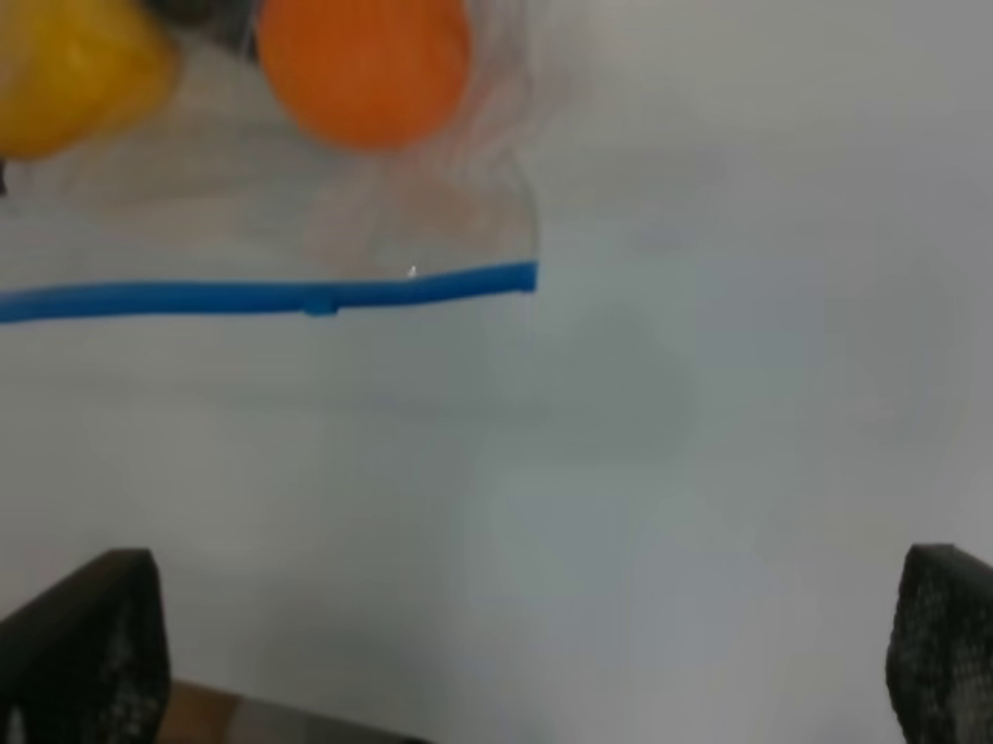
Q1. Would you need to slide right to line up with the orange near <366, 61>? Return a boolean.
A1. False

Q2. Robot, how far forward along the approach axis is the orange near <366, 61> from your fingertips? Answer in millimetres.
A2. 256 millimetres

